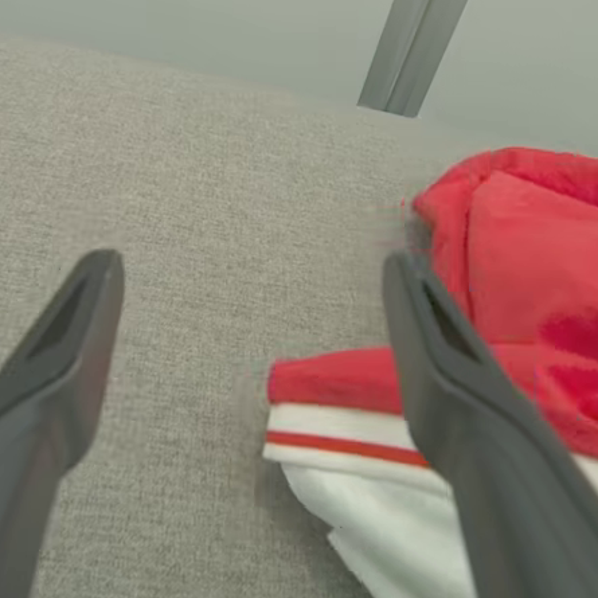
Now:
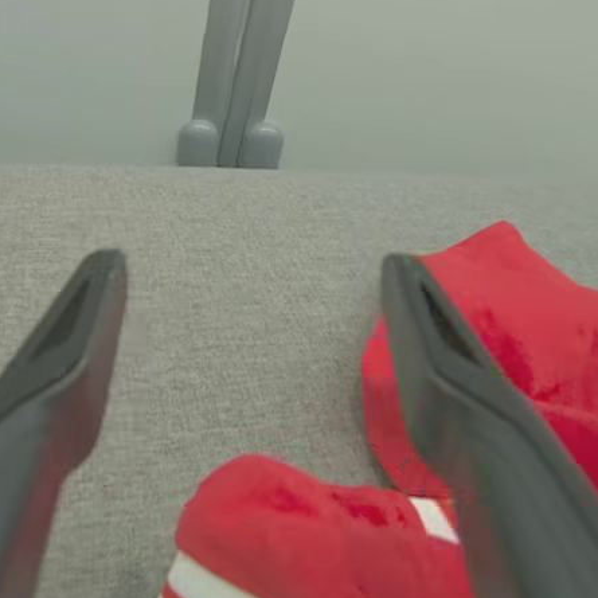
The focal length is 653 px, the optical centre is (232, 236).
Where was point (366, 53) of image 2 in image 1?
[515, 70]
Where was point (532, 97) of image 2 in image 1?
out of view
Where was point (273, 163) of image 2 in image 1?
hidden
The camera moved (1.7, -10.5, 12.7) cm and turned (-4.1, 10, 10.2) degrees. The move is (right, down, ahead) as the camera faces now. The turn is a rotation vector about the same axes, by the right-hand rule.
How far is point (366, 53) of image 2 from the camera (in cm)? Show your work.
Same point in image 1: (515, 70)
Lens distortion: small
Corrected for the turn = (515, 70) rotated by (4.1, -10, -10.2) degrees = (357, -7)
Parallax in y = -7 − 53 = -60 px
Pixels from centre = -7 − 236 = -243 px
Depth = (focal length × move down − pixels from centre × move ahead) ÷ parallax = (653 × (-10.5) − (-243) × 12.7) ÷ (-60) = (-6856.5 − (-3086.1)) ÷ (-60) = -3770.4 ÷ (-60) = 62.8 cm
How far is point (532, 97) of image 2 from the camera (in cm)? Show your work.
Same point in image 1: out of view, so can't triangulate
Depth by eye ≈ 70.7 cm
